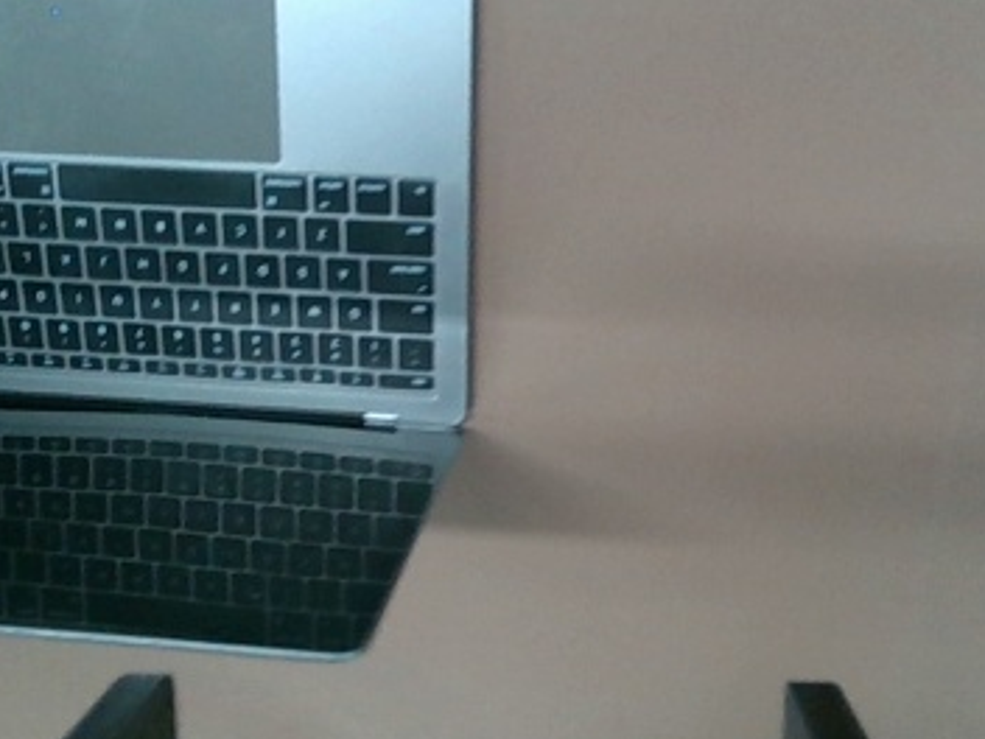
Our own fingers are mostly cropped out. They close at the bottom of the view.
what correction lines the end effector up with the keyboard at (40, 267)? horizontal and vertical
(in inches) Left 9.0 inches, then up 1.7 inches
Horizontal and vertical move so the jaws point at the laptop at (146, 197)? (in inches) Left 6.8 inches, then up 2.9 inches
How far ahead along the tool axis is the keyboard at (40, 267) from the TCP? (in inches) 13.7 inches
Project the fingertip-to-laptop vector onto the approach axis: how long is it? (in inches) 13.3 inches
